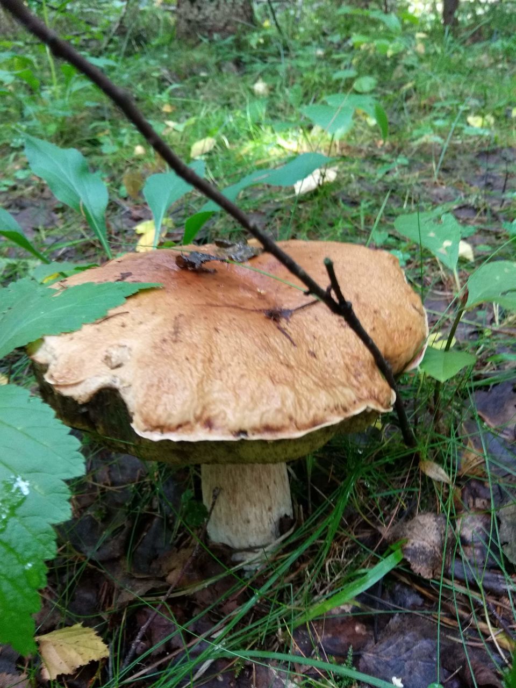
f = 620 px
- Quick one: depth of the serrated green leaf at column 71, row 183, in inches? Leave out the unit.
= 16.0
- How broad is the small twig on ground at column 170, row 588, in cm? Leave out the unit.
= 0.2
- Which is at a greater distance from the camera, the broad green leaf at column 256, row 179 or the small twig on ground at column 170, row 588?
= broad green leaf
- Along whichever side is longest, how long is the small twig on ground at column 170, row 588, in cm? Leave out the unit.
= 10.0
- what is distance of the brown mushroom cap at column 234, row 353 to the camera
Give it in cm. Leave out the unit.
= 25.3
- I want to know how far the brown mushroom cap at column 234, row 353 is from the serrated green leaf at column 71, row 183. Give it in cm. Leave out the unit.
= 22.1
